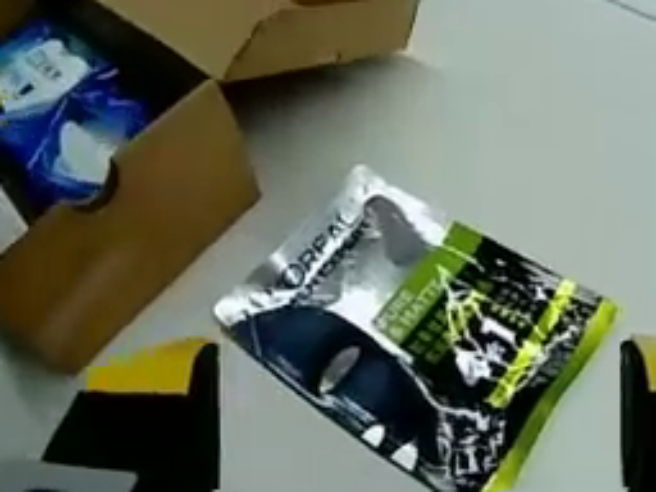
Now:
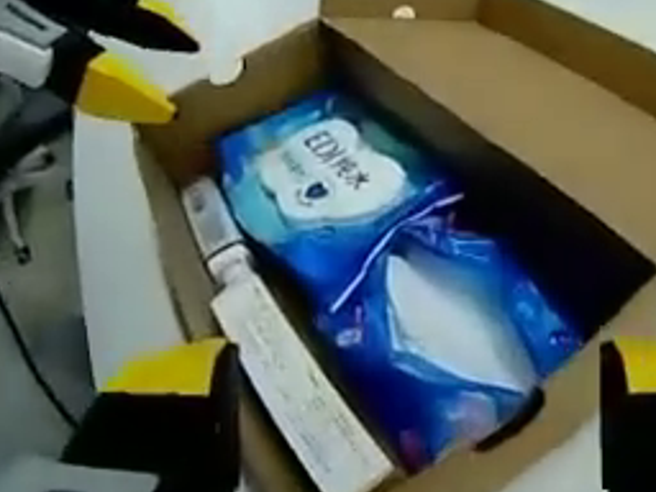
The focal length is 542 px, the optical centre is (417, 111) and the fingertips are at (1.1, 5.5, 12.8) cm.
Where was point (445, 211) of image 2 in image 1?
[107, 84]
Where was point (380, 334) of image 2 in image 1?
[46, 166]
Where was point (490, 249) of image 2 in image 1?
[133, 107]
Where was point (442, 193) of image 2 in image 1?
[103, 71]
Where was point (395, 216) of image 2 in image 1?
[71, 91]
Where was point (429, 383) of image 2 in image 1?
[67, 187]
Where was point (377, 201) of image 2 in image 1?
[64, 86]
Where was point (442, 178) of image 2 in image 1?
[107, 62]
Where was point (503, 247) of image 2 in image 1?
[142, 104]
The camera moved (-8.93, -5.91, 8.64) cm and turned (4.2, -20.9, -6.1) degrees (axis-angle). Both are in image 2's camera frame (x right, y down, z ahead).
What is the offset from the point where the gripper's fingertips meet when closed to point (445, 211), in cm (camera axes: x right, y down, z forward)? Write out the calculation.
Match in image 1: (107, 84)
Lens distortion: too large to triangulate
Depth ≈ 27.1 cm
Right of the camera = (x - centre x) × depth / focal length = (445 - 417) × 27.1 / 542 = 1.4 cm
Down from the camera = (y - centre y) × depth / focal length = (211 - 111) × 27.1 / 542 = 5.0 cm
From the fingertips = (right, down, depth) - fingertips = (1.4, 5.0, 27.1) - (1.1, 5.5, 12.8) = (0.3, -0.5, 14.3) cm
Is that point where the fingertips would close? no
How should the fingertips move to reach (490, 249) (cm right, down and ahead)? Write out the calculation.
Match in image 1: (133, 107)
Lens distortion: too large to triangulate
Depth ≈ 25.0 cm
Right of the camera ≈ 3.5 cm
Down from the camera ≈ 6.6 cm
From the fingertips = (right, down, depth) - fingertips = (3.5, 6.6, 25.0) - (1.1, 5.5, 12.8) = (2.4, 1.1, 12.2) cm
Is that point where the fingertips would close? no
